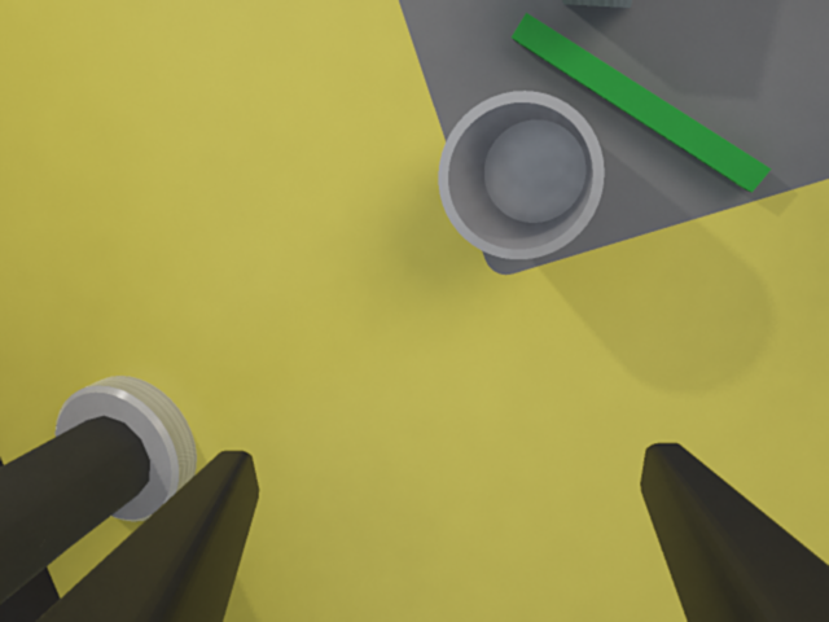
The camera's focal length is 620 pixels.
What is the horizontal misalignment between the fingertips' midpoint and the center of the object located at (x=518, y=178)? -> Approx. 0.058 metres
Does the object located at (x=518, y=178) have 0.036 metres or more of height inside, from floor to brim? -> Yes
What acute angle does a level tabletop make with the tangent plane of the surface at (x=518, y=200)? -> Approx. 0 deg
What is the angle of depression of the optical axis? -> Approx. 68 deg
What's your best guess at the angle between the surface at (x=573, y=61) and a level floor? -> Approx. 0 deg
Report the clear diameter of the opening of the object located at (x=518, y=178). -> Approx. 0.054 metres
